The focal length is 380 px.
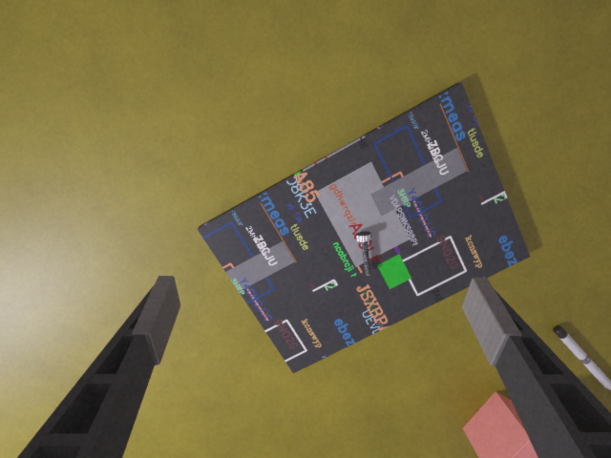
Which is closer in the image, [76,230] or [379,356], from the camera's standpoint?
[76,230]

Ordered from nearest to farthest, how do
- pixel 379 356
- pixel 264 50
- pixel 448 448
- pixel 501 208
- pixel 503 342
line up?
pixel 503 342 < pixel 264 50 < pixel 501 208 < pixel 379 356 < pixel 448 448

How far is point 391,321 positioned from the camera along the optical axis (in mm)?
326

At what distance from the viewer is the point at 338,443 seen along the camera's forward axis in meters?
0.373

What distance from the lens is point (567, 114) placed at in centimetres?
29.2

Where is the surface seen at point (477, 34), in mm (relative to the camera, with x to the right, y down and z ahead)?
(124, -140, 273)

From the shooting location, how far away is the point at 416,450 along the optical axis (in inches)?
14.96

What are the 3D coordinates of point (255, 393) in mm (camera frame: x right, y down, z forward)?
(-47, 153, 353)

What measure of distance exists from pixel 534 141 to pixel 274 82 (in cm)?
20.6

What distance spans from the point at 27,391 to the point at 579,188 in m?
0.507

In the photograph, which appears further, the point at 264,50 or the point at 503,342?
the point at 264,50

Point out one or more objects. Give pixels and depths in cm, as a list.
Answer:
- bolt [366,256]: 29.9 cm
- block [498,430]: 33.8 cm
- book [386,193]: 29.4 cm
- pen [582,356]: 34.6 cm

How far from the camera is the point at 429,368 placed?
0.353 meters

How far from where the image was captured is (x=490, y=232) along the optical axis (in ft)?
1.005

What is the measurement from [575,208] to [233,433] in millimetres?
365

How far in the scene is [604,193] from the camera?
0.311 meters

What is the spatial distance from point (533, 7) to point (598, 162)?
0.132 m

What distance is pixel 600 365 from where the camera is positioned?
36.0 centimetres
